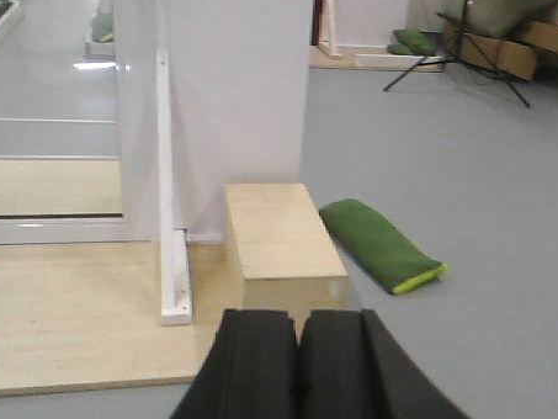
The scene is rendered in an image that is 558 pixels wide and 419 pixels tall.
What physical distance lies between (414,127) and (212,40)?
1.619 meters

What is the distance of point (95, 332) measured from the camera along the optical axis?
145.8cm

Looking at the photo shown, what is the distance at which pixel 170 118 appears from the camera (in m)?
1.674

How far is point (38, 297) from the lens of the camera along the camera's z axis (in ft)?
5.120

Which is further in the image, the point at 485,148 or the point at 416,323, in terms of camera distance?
the point at 485,148

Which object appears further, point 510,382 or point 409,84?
point 409,84

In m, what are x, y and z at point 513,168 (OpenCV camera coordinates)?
(1.010, -0.179, 2.611)

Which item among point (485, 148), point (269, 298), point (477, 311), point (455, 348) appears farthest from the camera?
point (485, 148)

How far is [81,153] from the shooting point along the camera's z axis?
5.540 ft

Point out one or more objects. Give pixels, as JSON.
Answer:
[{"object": "door", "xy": [17, 78]}]

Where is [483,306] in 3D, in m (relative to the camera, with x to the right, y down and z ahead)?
(0.569, 0.269, 1.697)

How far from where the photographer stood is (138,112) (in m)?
1.643

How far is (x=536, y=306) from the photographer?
5.652 feet

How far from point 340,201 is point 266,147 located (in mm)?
412

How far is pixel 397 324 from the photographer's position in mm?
1593

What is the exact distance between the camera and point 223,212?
5.843 feet

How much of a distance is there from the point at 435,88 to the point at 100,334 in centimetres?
276.7

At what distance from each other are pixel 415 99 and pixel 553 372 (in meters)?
2.178
